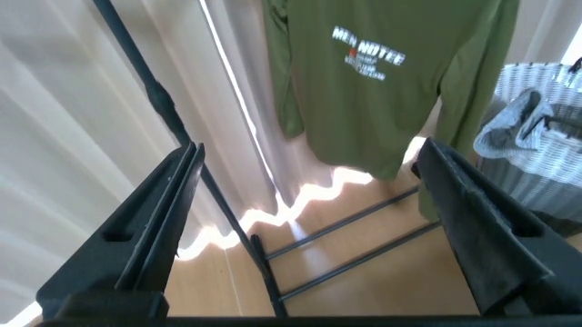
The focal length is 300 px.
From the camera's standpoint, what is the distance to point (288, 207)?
118.0 centimetres

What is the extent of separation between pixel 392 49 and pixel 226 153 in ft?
1.862

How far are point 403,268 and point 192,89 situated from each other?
87.4cm

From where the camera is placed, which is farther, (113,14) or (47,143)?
(47,143)

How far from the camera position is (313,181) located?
1.177m

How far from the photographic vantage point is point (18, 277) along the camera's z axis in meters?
0.948

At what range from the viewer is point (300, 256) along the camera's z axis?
3.585 ft

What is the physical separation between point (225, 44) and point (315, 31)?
0.872 feet

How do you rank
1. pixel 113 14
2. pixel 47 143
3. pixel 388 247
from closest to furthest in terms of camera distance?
pixel 113 14 → pixel 47 143 → pixel 388 247

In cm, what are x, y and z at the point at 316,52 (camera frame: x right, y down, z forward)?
(5.2, -19.9, 53.4)

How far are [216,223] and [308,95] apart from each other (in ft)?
2.165

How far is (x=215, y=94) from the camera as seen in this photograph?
29.26 inches

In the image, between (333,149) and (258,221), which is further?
(258,221)

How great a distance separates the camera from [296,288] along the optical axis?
3.345 ft

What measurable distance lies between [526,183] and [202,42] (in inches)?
37.18

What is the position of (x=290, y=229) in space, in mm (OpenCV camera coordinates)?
(11, 264, 1172)

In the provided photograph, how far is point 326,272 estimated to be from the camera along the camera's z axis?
41.03 inches

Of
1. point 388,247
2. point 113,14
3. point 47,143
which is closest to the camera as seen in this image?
point 113,14

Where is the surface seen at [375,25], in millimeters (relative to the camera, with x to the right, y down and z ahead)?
(129, -203, 439)

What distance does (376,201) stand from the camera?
46.53 inches

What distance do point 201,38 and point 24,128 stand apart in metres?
0.430

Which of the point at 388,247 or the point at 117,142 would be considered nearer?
the point at 117,142

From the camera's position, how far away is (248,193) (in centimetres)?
103.5
